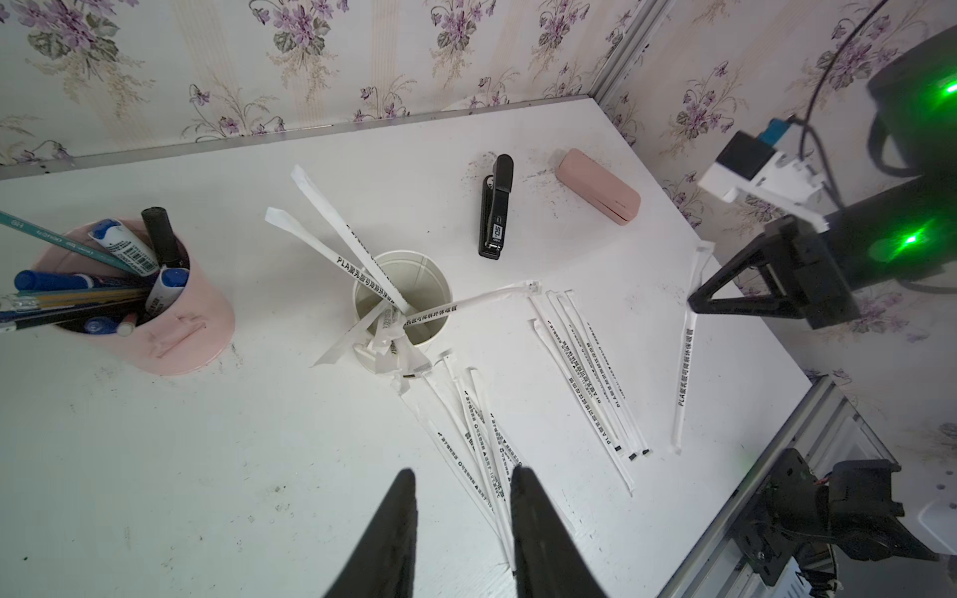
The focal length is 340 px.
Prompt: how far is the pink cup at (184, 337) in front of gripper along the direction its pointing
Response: 17.5 cm.

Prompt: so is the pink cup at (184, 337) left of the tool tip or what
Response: Yes.

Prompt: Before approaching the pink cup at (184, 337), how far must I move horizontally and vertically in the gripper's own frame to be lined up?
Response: 24.2 cm left; 7.0 cm down.

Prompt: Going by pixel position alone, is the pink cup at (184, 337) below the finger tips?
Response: No.

